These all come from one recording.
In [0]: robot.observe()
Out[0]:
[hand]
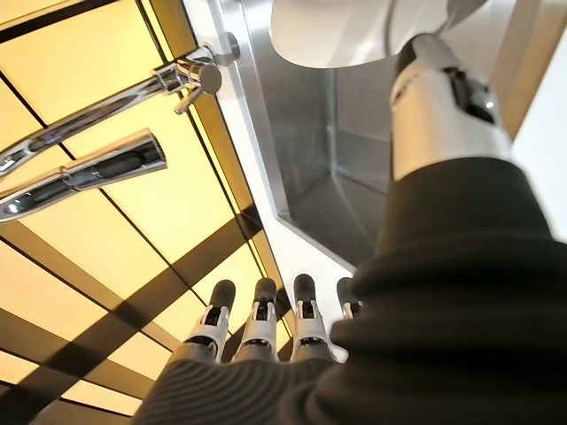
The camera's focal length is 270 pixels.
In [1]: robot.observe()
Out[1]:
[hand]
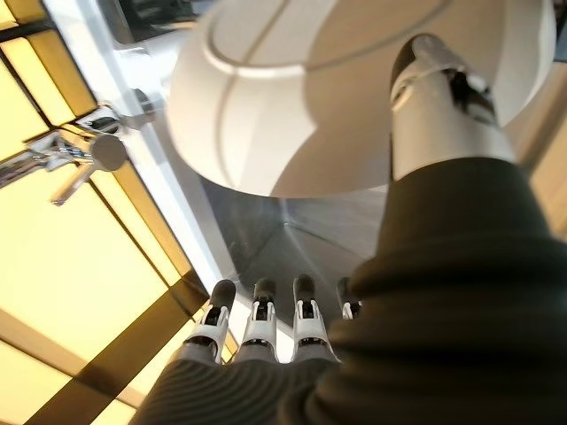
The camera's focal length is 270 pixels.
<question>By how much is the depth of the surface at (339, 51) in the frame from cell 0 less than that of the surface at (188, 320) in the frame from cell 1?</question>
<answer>41.0 cm</answer>
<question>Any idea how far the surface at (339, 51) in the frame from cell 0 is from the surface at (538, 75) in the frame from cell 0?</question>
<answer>About 14.3 cm</answer>
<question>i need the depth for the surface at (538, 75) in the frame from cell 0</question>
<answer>About 19.2 cm</answer>
